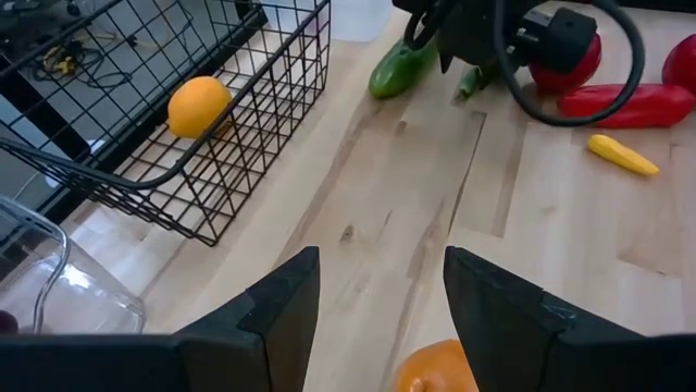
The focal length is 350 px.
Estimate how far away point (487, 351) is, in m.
0.079
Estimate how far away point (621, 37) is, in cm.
45.7
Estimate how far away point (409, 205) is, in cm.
33.3
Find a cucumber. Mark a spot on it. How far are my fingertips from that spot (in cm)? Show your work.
Where the fingertips would meet: at (383, 261), depth ≈ 11.0 cm
Cucumber: at (405, 64), depth ≈ 40.9 cm
Forward = object depth - fingertip depth = 40.9 - 11.0 = 29.9 cm
Right of the fingertips ≈ 5.3 cm
Down from the fingertips ≈ -17.5 cm
Distance = √(forward² + right² + down²) = √(29.9² + 5.3² + (-17.5)²) = 35.0 cm
